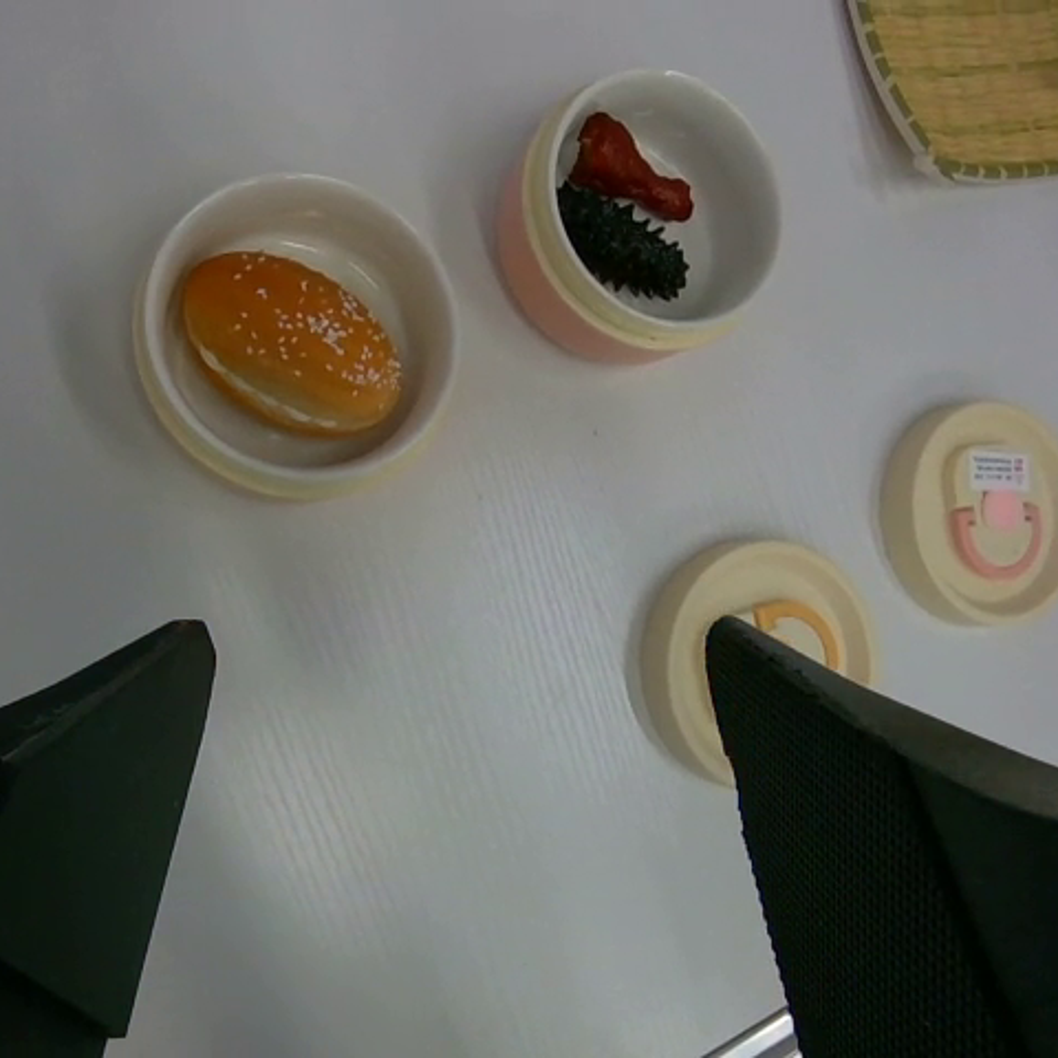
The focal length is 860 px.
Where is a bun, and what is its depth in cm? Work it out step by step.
Position in the image: (285, 340)
Edge pixels: (183, 292), (398, 399)
Apparent size = √((398 − 183)² + (399 − 292)²) = 240 px
True size ≈ 8.2 cm
Distance = focal length × true size ÷ apparent size = 860 × 8.2 ÷ 240 = 29.4 cm
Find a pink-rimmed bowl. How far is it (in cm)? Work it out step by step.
Position in the image: (691, 133)
Edge pixels: (639, 71), (639, 362)
Apparent size = 362 − 71 = 291 px
True size ≈ 11.8 cm
Distance = focal length × true size ÷ apparent size = 860 × 11.8 ÷ 291 = 34.9 cm
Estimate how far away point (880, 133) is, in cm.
44.7
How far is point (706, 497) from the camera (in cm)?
40.0
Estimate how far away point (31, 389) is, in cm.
31.6
